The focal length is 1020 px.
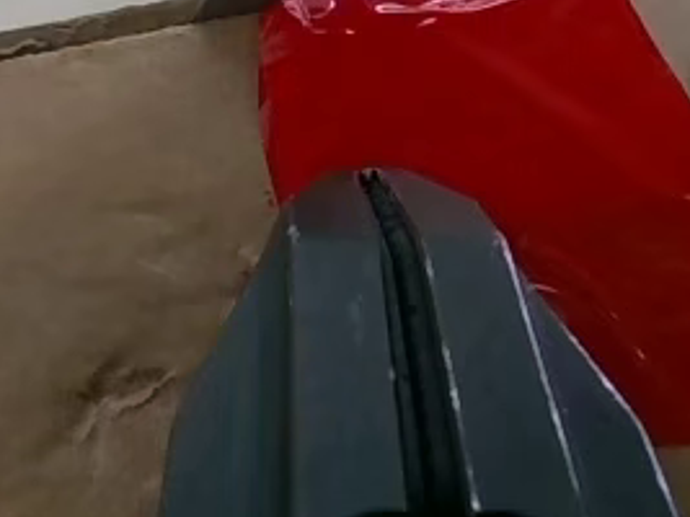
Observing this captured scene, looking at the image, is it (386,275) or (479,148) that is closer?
(386,275)

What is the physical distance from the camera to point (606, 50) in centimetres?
12.0

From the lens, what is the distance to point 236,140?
11.3 centimetres

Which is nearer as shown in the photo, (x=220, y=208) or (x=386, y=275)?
(x=386, y=275)

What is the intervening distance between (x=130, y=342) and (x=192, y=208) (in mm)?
17

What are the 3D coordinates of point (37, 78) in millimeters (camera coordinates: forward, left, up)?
(121, 38, 22)

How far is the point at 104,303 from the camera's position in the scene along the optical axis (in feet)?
0.335

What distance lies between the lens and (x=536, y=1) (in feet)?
0.412

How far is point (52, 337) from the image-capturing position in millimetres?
100

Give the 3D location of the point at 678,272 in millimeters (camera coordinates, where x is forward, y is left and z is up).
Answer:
(102, -32, -1)

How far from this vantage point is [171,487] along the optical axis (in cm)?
6.6

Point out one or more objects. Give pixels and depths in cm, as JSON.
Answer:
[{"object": "red tape", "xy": [533, 166], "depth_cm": 11.0}]

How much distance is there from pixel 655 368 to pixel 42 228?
6.3cm

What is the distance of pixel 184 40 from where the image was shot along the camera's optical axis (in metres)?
0.122

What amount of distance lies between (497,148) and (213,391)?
2.03 inches

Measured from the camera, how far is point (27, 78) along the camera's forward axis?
12.1 centimetres
